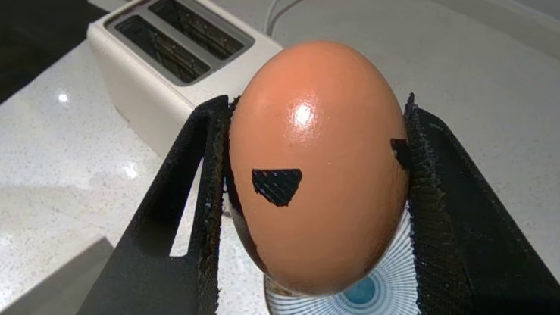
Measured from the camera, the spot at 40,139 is 61.5 cm away.
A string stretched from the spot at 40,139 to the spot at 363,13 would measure 49.0 cm.
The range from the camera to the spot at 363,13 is 73.7 cm.
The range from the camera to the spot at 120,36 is 47.9 cm.
